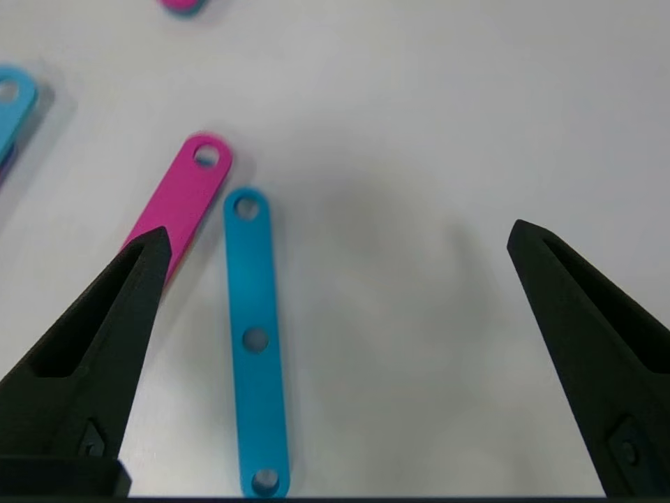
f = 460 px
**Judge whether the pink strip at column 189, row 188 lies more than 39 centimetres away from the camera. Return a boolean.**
false

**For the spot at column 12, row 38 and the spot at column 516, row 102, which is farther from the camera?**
That's the spot at column 516, row 102.

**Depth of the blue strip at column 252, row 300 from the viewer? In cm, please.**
That's 16.7 centimetres.

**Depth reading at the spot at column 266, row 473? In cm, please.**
Maybe 16.0 centimetres.

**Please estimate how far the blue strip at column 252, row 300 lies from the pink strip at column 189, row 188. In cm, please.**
Around 4.8 centimetres.

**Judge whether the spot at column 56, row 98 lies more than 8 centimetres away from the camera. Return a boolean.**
true

